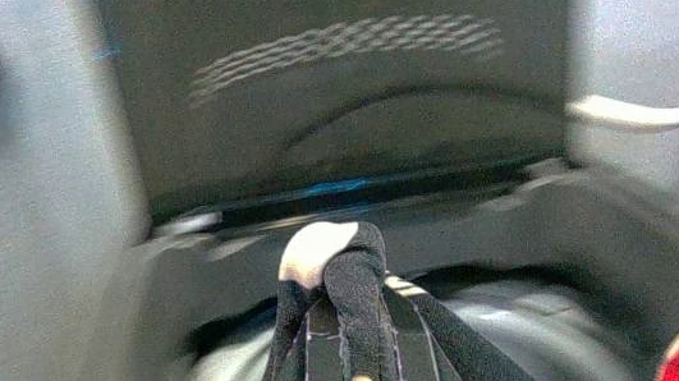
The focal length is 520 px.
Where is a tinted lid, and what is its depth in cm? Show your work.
Pixel: (284, 63)
Opposite edges: (119, 77), (563, 77)
Size in the image = 563 − 119 = 444 px
Physical size ≈ 38.8 cm
Distance from the camera = focal length × physical size / size in the image = 520 × 38.8 / 444 = 45.4 cm
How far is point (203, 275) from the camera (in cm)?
47.4
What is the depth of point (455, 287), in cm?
52.0
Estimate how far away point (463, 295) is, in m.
0.519
